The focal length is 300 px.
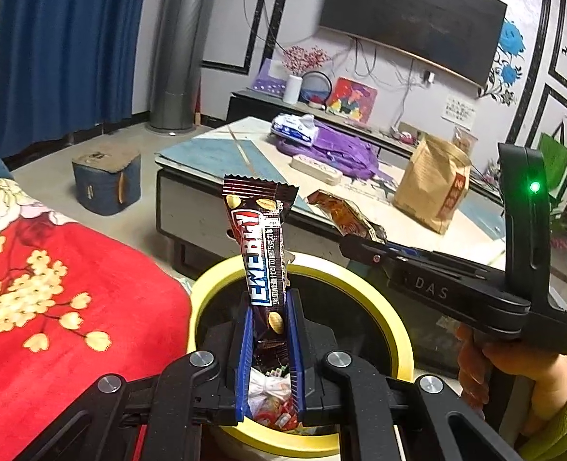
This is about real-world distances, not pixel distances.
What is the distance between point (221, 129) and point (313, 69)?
118.0 centimetres

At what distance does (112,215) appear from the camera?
1.179 m

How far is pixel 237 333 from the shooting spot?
0.091 meters

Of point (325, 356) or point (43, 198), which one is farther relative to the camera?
point (43, 198)

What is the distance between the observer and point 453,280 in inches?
5.31

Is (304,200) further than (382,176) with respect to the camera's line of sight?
No

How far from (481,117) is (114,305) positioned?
2295mm

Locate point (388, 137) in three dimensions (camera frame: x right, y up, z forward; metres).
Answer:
(0.684, 0.596, 1.775)

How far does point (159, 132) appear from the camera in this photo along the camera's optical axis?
2140 millimetres

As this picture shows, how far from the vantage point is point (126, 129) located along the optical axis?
6.726ft

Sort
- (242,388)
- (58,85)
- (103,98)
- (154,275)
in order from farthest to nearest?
(103,98)
(58,85)
(154,275)
(242,388)

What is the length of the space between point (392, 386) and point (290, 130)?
3.306 feet

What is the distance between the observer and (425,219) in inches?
31.57

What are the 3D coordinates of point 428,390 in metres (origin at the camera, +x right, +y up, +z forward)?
(0.039, -0.042, 0.063)

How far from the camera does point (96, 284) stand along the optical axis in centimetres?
20.5

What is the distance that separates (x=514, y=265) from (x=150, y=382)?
175mm

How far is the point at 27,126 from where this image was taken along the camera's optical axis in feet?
3.958

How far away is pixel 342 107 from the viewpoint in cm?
193.0

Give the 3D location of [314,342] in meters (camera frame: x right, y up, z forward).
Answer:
(0.010, -0.036, 0.091)

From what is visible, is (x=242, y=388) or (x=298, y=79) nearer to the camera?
(x=242, y=388)

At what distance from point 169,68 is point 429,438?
239.8 centimetres

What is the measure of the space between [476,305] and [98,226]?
1.318 metres

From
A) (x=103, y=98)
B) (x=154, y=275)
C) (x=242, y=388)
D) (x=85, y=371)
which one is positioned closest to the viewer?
(x=242, y=388)
